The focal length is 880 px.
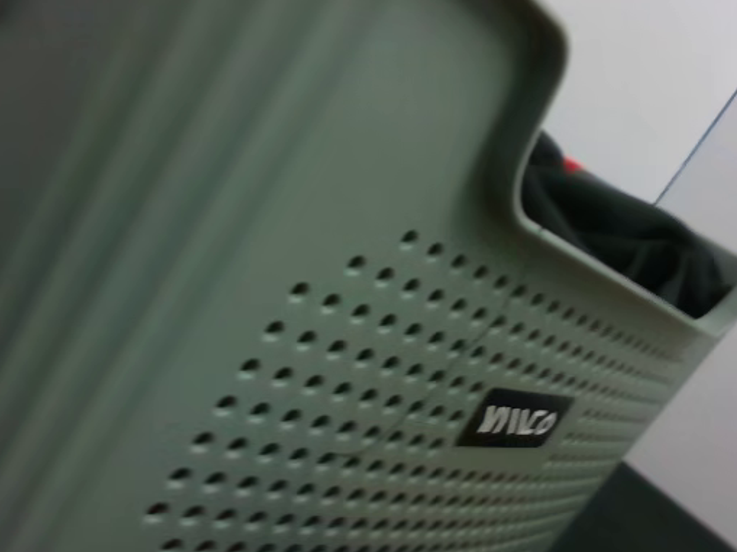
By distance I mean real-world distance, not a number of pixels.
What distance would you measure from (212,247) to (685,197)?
80.0 cm

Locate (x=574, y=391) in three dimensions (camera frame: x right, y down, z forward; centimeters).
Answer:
(6.9, 3.9, 29.9)

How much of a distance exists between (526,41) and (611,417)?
20.4 centimetres

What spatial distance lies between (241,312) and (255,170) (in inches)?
1.24

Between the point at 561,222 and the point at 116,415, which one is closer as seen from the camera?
the point at 116,415

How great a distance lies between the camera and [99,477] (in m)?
0.18

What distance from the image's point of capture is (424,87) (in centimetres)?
17.5

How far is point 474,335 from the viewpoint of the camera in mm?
235

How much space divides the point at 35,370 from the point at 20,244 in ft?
0.08

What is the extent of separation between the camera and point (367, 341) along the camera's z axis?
20.8cm

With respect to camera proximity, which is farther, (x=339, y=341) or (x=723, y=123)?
(x=723, y=123)

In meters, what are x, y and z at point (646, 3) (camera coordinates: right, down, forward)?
(0.242, -0.237, 0.797)

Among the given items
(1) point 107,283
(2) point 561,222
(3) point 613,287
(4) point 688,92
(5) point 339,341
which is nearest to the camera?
(1) point 107,283

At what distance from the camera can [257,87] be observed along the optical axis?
0.15 meters

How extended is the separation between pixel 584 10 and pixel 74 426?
708mm

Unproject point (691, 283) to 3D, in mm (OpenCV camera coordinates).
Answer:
(132, 3, 369)

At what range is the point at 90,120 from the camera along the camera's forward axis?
0.15 meters

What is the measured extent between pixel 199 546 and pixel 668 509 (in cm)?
68.1

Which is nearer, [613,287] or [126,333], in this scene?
[126,333]

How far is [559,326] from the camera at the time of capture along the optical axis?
26.3 cm

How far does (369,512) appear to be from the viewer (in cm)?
25.0

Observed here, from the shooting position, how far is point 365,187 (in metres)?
0.18

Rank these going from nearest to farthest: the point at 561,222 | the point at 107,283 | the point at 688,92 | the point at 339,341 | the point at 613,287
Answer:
the point at 107,283, the point at 339,341, the point at 613,287, the point at 561,222, the point at 688,92
